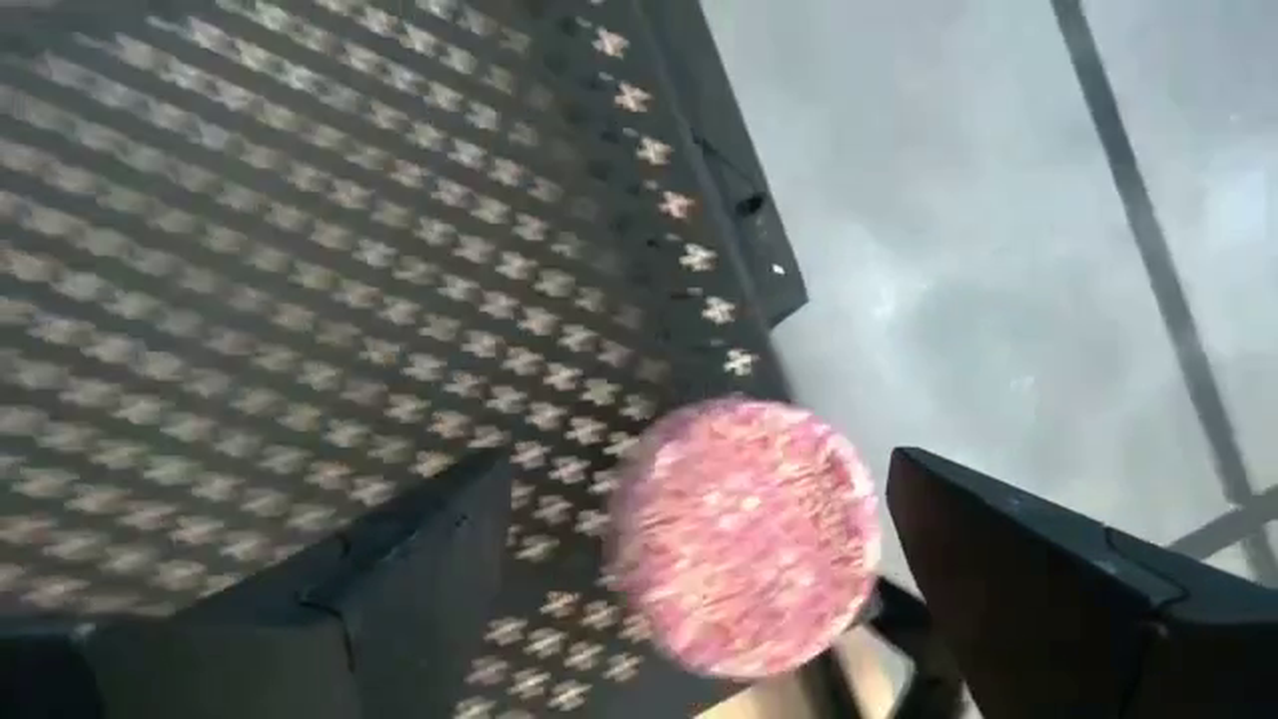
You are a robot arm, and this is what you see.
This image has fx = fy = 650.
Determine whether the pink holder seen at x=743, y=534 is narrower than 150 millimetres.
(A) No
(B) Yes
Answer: B
